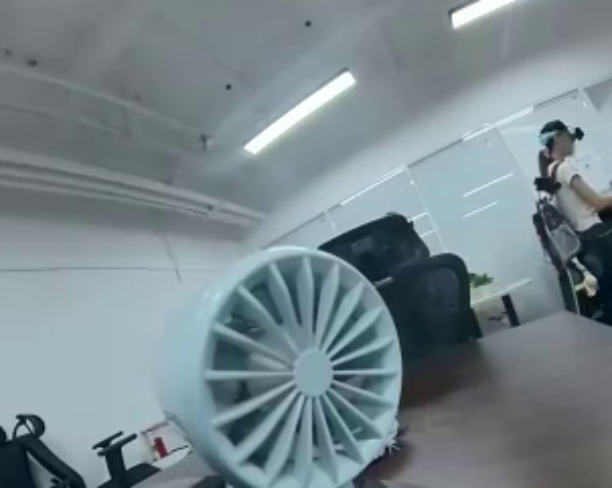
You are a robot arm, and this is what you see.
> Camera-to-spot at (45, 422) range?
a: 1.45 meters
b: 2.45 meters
a
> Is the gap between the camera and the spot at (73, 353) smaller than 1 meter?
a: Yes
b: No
b
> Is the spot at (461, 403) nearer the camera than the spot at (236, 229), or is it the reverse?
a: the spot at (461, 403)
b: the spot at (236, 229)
a
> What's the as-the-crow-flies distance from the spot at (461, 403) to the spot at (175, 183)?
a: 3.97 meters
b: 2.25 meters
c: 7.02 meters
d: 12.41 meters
a
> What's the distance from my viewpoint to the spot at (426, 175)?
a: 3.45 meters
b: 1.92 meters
a
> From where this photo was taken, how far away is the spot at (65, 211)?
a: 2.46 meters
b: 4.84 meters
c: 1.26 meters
a
